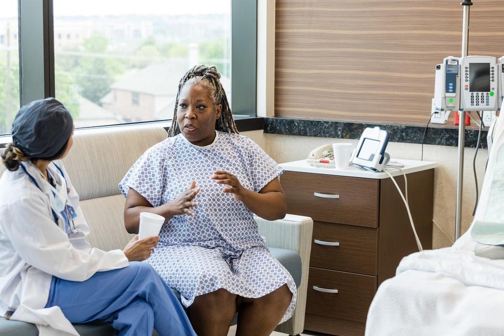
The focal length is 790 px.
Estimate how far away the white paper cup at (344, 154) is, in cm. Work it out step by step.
Edge pixels: (342, 142), (342, 169)
Actual size ≈ 12.1 cm
Size in the image = 169 - 142 = 27 px
Depth = focal length · actual size / size in the image = 790 · 12.1 / 27 = 354.0 cm
